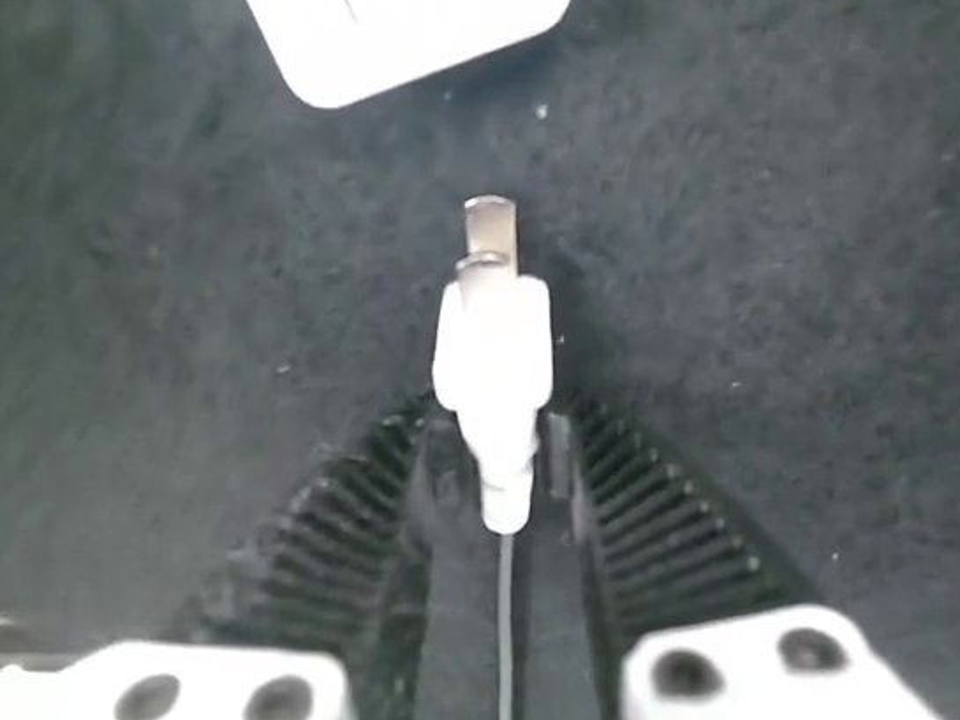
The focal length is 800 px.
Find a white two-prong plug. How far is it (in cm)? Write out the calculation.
Pixel: (495, 344)
Edges: (432, 365), (552, 365)
Apparent span = 552 - 432 = 120 px
Real span ~ 1.6 cm
Depth = focal length * real span / apparent span = 800 * 1.6 / 120 = 10.7 cm
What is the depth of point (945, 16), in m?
0.094
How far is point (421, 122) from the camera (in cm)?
10.0
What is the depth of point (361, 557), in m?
0.090
